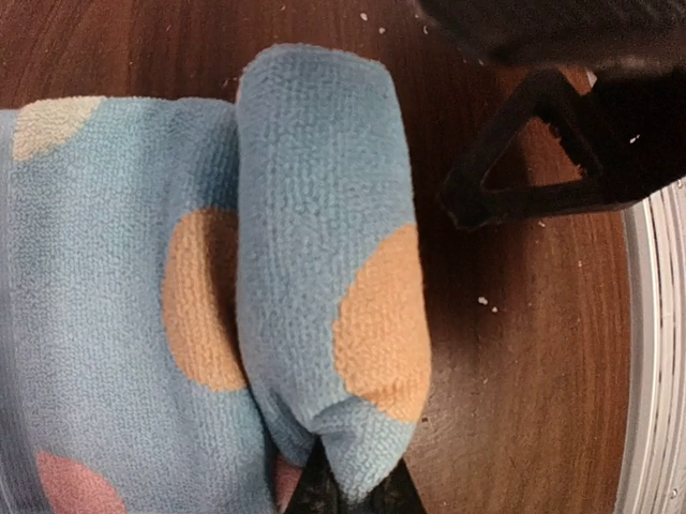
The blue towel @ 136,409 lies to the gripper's left.
